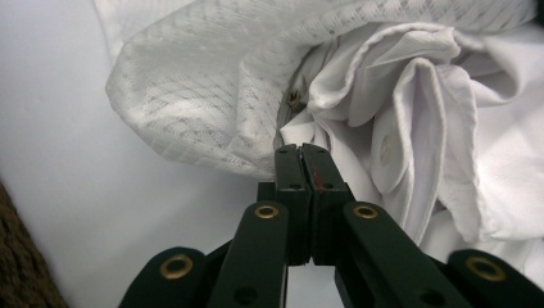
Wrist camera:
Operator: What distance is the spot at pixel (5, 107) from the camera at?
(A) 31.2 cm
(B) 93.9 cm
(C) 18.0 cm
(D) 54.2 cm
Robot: (C)
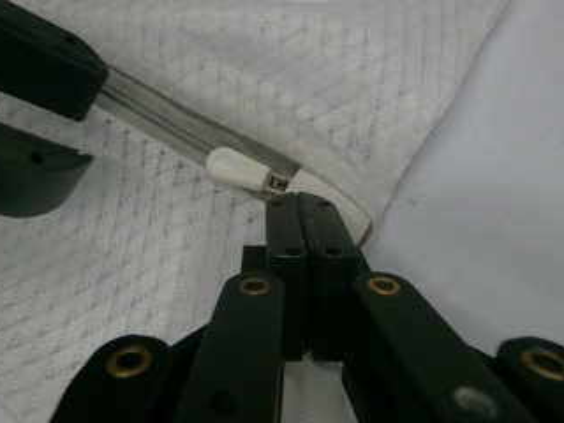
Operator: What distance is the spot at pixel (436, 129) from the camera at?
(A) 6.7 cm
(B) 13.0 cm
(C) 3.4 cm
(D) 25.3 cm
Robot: (B)
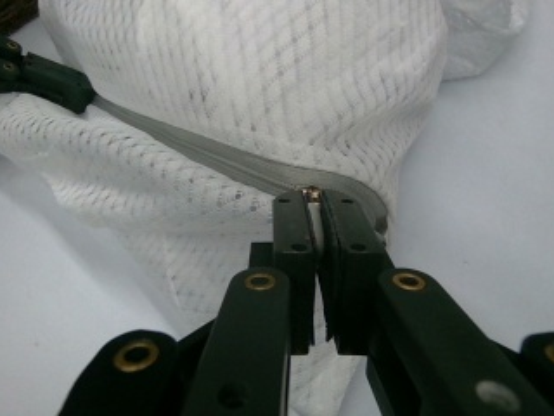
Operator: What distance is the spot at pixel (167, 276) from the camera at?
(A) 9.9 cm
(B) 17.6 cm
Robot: (B)
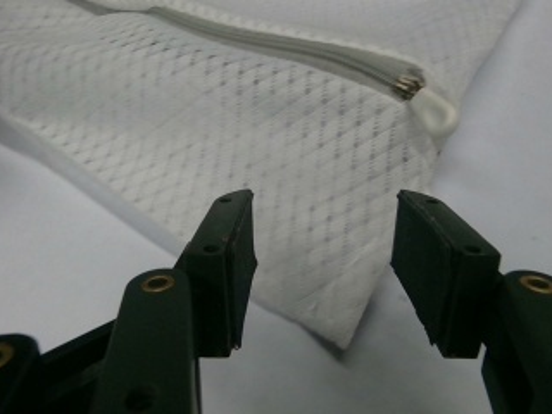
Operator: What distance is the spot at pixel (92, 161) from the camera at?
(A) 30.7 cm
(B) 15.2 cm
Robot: (B)
